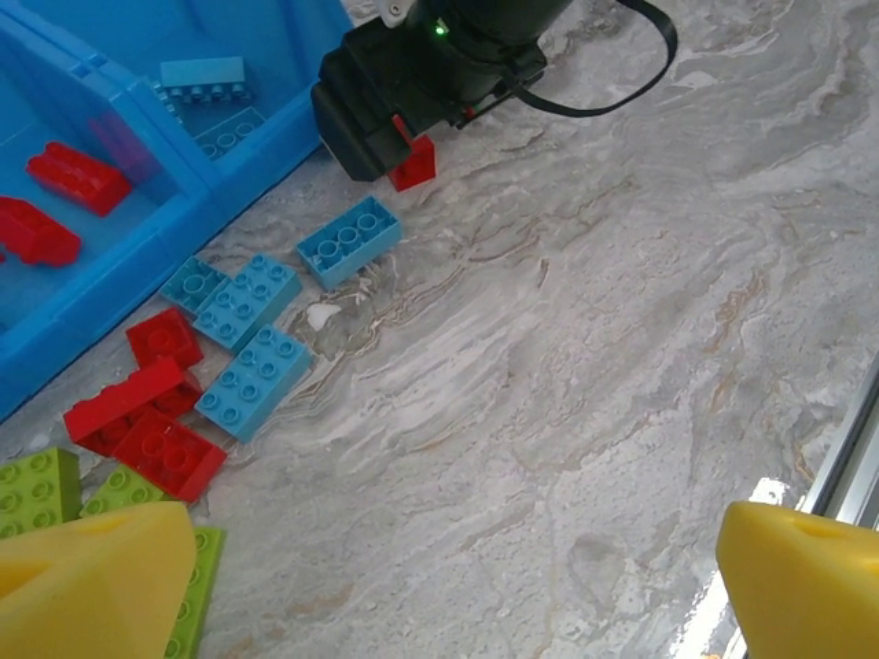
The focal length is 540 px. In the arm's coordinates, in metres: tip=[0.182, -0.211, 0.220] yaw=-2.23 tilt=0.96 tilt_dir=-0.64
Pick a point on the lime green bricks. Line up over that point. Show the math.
Lime green bricks: at (41, 496)
Spot straight below the gripper: (465, 597)
Offset right in the image ≈ -0.220 m
Offset up in the image ≈ 0.044 m
Image right, in the arm's axes = (cos(yaw), sin(yaw)) = (cos(-2.23), sin(-2.23)) = (-0.612, -0.790)
Image up, in the arm's axes = (-sin(yaw), cos(yaw)) = (0.790, -0.612)
Move = offset right · image right + offset up · image up = -0.220 · (-0.612, -0.790) + 0.044 · (0.790, -0.612) = (0.169, 0.147) m
New position = tip + move = (0.182, -0.211) + (0.169, 0.147) = (0.351, -0.064) m
Length of the move = √(0.169² + 0.147²) = 0.224 m
Lined up before the move (within 0.02 m)? 0.224 ≥ 0.02, so no
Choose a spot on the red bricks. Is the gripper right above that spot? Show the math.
Red bricks: at (144, 419)
Spot straight below the gripper: (465, 597)
Offset right in the image ≈ -0.177 m
Offset up in the image ≈ 0.086 m
Image right, in the arm's axes = (cos(yaw), sin(yaw)) = (cos(-2.23), sin(-2.23)) = (-0.612, -0.790)
Image up, in the arm's axes = (-sin(yaw), cos(yaw)) = (0.790, -0.612)
Move = offset right · image right + offset up · image up = -0.177 · (-0.612, -0.790) + 0.086 · (0.790, -0.612) = (0.176, 0.087) m
New position = tip + move = (0.182, -0.211) + (0.176, 0.087) = (0.358, -0.124) m
Length of the move = √(0.176² + 0.087²) = 0.196 m
Lined up (within 0.02 m)? 0.196 ≥ 0.02, so no
